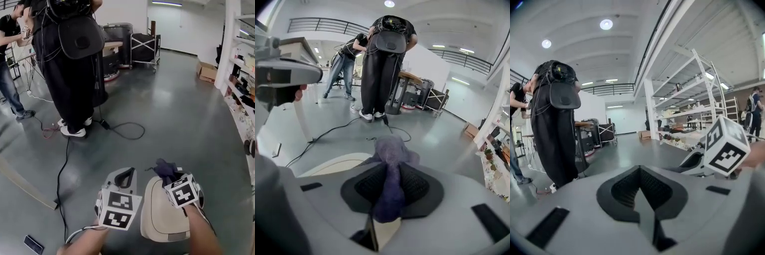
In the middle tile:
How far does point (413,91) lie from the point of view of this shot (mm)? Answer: 1690 millimetres from the camera.
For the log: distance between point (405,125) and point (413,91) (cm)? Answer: Estimated: 114.2 centimetres.
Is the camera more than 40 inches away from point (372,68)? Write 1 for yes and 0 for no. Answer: 0
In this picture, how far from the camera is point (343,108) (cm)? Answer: I'd say 121.1 centimetres.
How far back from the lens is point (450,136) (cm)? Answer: Around 109.8 centimetres.
